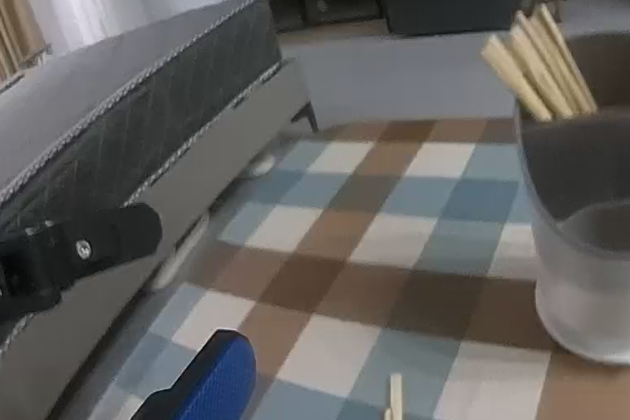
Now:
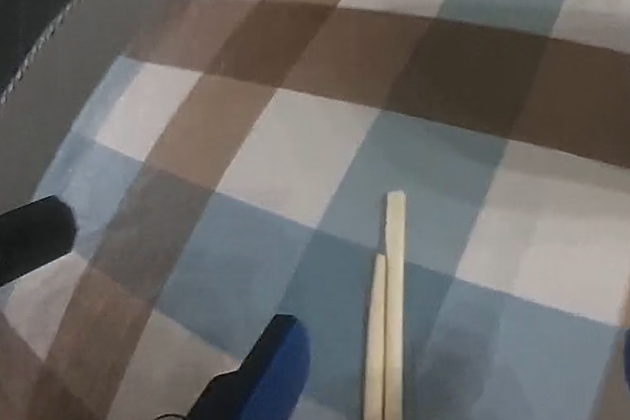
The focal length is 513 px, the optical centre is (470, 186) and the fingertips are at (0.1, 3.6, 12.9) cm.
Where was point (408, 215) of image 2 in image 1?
[403, 386]
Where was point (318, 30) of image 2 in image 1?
[336, 277]
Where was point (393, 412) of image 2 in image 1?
out of view
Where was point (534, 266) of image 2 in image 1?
[480, 408]
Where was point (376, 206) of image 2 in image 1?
[384, 383]
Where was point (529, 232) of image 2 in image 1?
[476, 390]
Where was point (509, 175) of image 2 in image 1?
[463, 361]
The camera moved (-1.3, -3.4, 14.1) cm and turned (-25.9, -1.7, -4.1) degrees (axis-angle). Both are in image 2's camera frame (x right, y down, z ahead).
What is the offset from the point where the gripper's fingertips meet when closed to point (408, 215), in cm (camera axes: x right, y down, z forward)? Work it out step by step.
Same point in image 1: (403, 386)
Lens distortion: too large to triangulate
Estimated depth ≈ 20.4 cm
Right of the camera = (x − centre x) × depth ÷ focal length = (408 − 470) × 20.4 ÷ 513 = -2.5 cm
Down from the camera = (y − centre y) × depth ÷ focal length = (215 − 186) × 20.4 ÷ 513 = 1.2 cm
From the fingertips = (right, down, depth) − fingertips = (-2.5, 1.2, 20.4) − (0.1, 3.6, 12.9) = (-2.6, -2.4, 7.5) cm
Would the fingertips close on that exact spot? no
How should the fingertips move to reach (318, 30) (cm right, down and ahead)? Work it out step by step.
Same point in image 1: (336, 277)
Lens distortion: too large to triangulate
Estimated depth ≈ 26.8 cm
Right of the camera ≈ -8.4 cm
Down from the camera ≈ -8.7 cm
From the fingertips = (right, down, depth) − fingertips = (-8.4, -8.7, 26.8) − (0.1, 3.6, 12.9) = (-8.5, -12.3, 13.9) cm
Would the fingertips close on that exact spot? no
